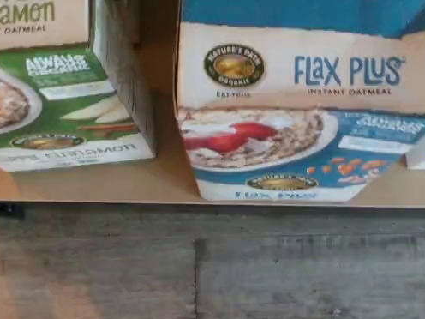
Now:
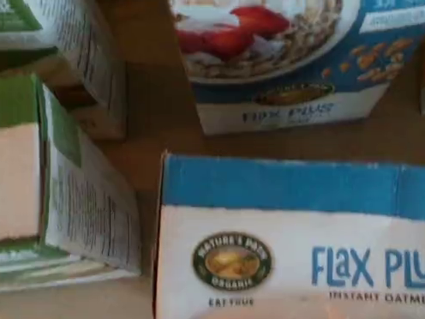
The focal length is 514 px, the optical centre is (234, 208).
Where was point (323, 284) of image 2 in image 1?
[303, 83]
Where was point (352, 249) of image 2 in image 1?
[325, 58]
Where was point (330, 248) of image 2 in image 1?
[308, 57]
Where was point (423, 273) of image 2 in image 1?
[378, 73]
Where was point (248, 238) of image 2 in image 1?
[246, 49]
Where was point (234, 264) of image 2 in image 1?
[235, 68]
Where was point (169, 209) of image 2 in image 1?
[186, 24]
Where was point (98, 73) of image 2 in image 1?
out of view
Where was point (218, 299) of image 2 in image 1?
[223, 92]
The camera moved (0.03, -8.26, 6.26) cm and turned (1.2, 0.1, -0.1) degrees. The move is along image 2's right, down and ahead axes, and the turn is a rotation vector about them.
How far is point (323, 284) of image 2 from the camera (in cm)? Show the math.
In image 1: (303, 83)
Lens distortion: small
Without the rotation = (303, 83) rotated by (-1.2, -0.1, 0.1) degrees = (302, 94)
Parallax in y = 94 - 284 = -190 px
Pixels from centre = 94 - 208 = -114 px
Depth = (focal length * move down - pixels from centre * move ahead) / parallax = (514 * (-8.26) - (-114) * 6.26) / (-190) = (-4245.64 - (-713.64)) / (-190) = -3532 / (-190) = 18.6 cm
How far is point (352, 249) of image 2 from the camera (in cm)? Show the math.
In image 1: (325, 58)
Lens distortion: small
Without the rotation = (325, 58) rotated by (-1.2, -0.1, 0.1) degrees = (324, 70)
Parallax in y = 70 - 249 = -179 px
Pixels from centre = 70 - 208 = -138 px
Depth = (focal length * move down - pixels from centre * move ahead) / parallax = (514 * (-8.26) - (-138) * 6.26) / (-179) = (-4245.64 - (-863.88)) / (-179) = -3381.76 / (-179) = 18.9 cm
